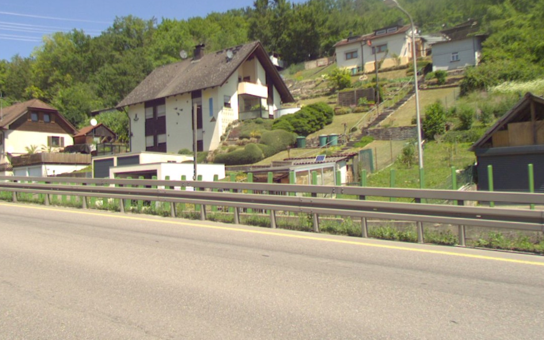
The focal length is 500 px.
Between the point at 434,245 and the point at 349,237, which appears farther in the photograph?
the point at 349,237

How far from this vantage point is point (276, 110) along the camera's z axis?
50.9 m

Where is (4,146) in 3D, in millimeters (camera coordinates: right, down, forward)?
(-29978, -2552, 52402)

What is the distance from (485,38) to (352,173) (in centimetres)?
3867

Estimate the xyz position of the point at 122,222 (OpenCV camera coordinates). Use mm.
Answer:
(-3538, 1211, 11471)

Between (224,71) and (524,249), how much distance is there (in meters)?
37.9

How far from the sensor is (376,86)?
50.1 meters

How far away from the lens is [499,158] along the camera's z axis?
2362cm

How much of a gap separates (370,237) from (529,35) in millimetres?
44651

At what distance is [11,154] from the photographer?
52.7 m

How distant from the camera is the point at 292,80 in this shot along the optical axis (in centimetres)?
7468

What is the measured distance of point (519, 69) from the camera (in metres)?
45.5

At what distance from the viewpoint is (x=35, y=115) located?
5601 centimetres

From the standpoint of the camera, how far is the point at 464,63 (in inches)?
2189

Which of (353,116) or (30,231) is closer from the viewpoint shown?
(30,231)

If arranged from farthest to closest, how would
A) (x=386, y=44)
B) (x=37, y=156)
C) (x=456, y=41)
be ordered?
(x=386, y=44) > (x=456, y=41) > (x=37, y=156)

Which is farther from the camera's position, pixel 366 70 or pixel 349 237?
pixel 366 70

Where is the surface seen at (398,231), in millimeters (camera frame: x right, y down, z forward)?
(2444, 1176, 10478)

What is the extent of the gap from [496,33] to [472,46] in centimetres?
273

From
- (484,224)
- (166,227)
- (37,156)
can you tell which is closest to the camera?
(484,224)

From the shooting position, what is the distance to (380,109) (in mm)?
49742

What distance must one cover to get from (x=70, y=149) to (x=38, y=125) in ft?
24.6

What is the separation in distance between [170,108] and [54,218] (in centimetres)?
3504
